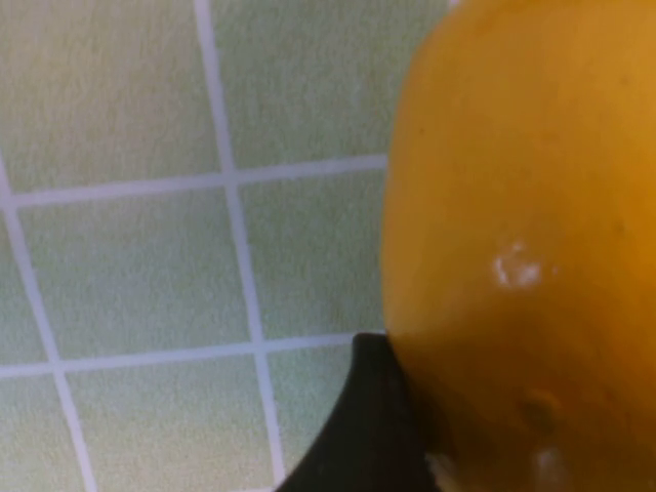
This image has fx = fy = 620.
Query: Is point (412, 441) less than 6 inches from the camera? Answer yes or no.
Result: yes
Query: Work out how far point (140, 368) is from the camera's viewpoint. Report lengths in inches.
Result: 6.5 inches
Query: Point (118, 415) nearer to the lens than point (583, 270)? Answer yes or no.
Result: no
